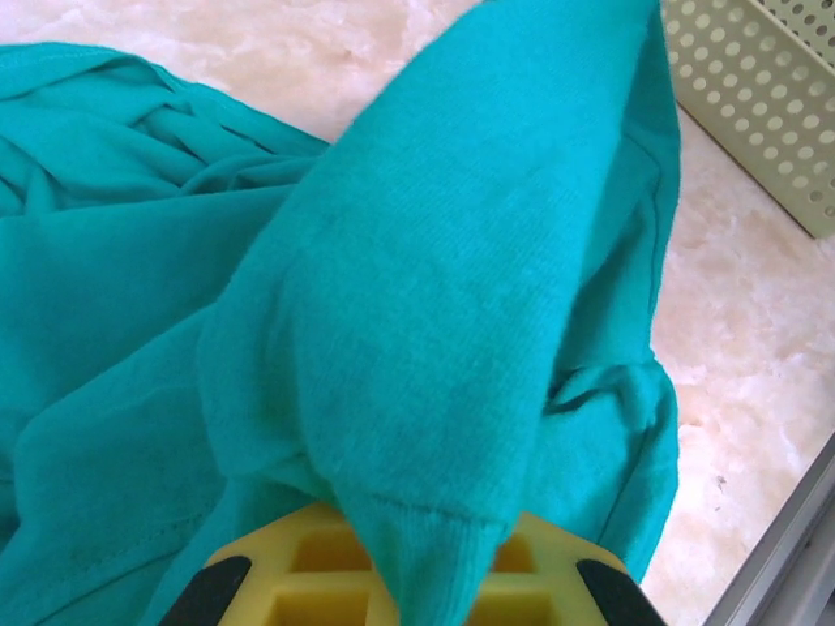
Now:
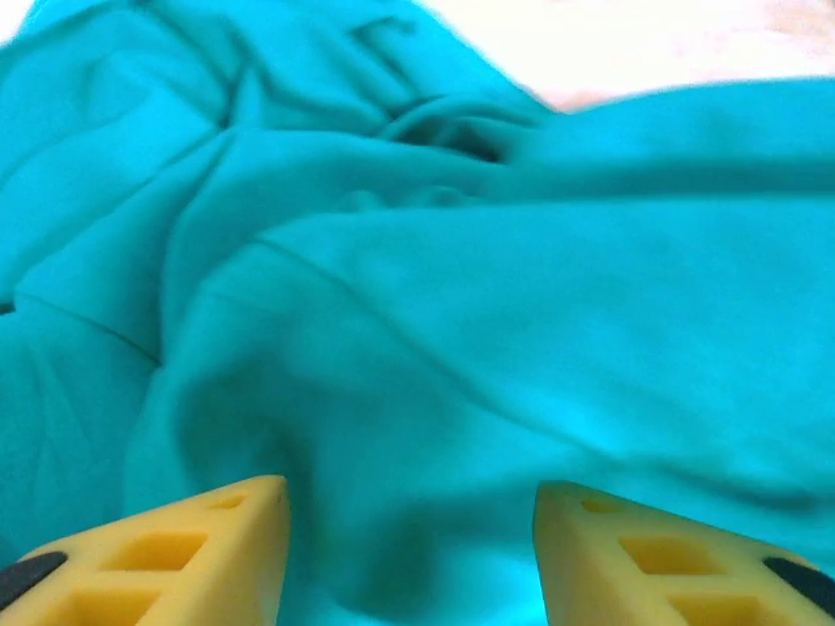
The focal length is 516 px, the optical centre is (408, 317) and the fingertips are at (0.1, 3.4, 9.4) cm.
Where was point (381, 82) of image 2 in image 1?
[169, 158]
